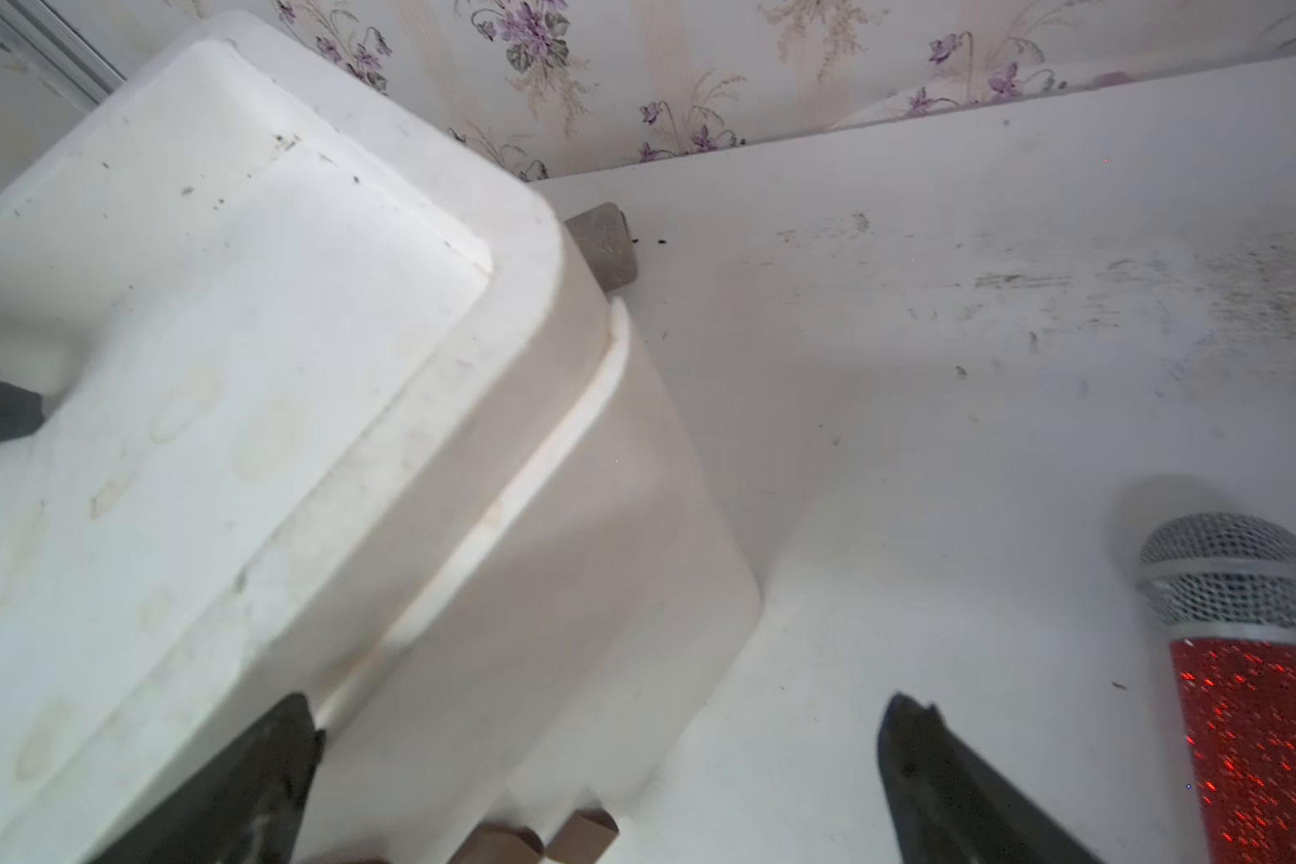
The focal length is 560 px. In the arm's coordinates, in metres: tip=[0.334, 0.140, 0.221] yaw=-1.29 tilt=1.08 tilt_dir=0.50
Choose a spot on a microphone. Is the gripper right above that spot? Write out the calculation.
Microphone: pixel (1236, 587)
Spot straight below the gripper: (763, 775)
Gap right in the picture ≈ 0.180 m
Gap up in the picture ≈ 0.052 m
Picture right, in the arm's axes = (cos(yaw), sin(yaw)) = (cos(-1.29), sin(-1.29)) = (0.277, -0.961)
Picture up, in the arm's axes = (-sin(yaw), cos(yaw)) = (0.961, 0.277)
Move = gap right × picture right + gap up × picture up = 0.180 × (0.277, -0.961) + 0.052 × (0.961, 0.277) = (0.100, -0.159) m
Goal = tip + move = (0.334, 0.140) + (0.100, -0.159) = (0.434, -0.019) m
Distance to move = √(0.100² + (-0.159)²) = 0.188 m
Lined up (within 0.02 m)? 0.188 ≥ 0.02, so no
